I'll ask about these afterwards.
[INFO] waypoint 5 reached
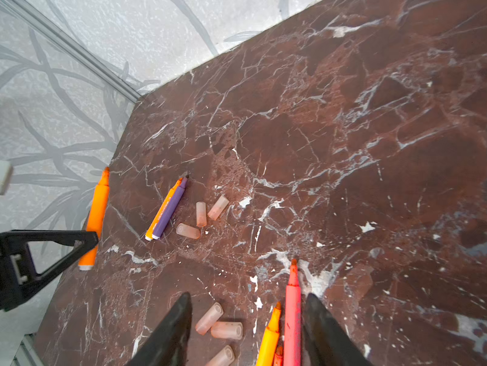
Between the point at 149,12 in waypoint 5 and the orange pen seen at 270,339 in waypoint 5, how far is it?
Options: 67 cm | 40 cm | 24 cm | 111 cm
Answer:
67 cm
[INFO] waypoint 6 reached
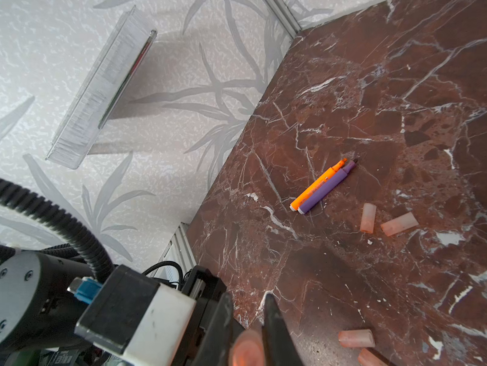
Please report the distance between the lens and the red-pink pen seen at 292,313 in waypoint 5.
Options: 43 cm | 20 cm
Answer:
20 cm
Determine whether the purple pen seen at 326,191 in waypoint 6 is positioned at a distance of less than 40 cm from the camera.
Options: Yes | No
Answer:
Yes
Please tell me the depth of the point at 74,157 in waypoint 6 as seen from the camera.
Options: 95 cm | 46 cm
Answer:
46 cm
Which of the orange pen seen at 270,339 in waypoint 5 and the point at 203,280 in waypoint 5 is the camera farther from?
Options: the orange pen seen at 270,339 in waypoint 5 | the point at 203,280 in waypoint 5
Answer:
the point at 203,280 in waypoint 5
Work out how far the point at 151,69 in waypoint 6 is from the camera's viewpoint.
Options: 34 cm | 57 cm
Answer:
57 cm
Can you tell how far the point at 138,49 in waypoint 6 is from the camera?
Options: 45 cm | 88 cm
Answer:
45 cm
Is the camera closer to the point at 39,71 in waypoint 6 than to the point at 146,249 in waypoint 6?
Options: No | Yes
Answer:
Yes
